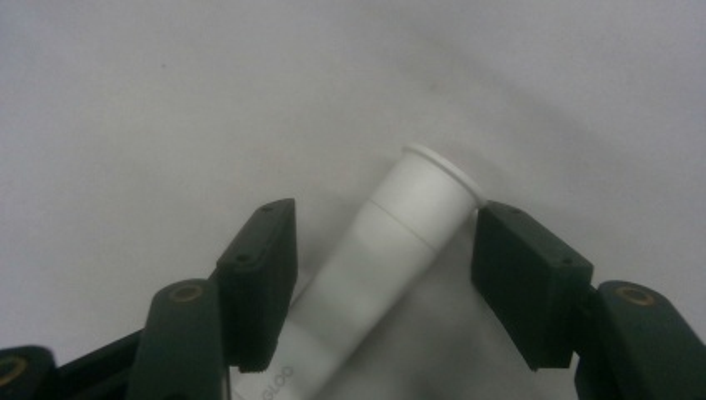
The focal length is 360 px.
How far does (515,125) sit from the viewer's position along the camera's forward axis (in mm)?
112

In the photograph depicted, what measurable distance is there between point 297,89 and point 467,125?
56 millimetres

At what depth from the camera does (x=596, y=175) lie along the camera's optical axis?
0.108 metres

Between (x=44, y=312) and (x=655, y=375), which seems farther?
(x=44, y=312)

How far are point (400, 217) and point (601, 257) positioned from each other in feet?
0.212

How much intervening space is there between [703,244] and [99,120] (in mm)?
195

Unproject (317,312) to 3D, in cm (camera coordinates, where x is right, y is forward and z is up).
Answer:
(-0.9, 9.0, -2.8)

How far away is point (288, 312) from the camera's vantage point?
0.311 ft

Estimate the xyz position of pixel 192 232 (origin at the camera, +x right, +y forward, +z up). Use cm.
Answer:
(-5.2, 11.8, -1.1)

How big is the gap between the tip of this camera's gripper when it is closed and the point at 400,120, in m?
0.033

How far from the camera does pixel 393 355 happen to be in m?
0.107

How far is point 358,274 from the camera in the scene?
9.0cm

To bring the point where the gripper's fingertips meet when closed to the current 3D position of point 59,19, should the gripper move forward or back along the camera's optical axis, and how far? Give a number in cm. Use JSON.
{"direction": "forward", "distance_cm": 2.0}

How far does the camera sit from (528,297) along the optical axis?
0.234 ft

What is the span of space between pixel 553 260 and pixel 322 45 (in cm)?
9.6

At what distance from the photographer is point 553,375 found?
0.102m

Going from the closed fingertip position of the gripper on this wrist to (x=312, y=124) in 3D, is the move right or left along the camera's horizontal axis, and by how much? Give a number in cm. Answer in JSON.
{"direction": "left", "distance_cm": 2.2}

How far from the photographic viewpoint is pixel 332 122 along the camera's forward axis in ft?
0.387

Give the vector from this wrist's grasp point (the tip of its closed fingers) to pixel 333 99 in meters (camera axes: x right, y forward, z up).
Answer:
(-0.015, 0.006, 0.040)

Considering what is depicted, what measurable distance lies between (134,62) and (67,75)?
0.025 metres

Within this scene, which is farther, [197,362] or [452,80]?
[452,80]

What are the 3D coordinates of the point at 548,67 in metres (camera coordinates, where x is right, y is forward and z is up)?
(0.062, 0.114, 0.042)

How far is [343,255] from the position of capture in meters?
0.091

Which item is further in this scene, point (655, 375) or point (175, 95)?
point (175, 95)

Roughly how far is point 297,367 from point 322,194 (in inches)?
1.99
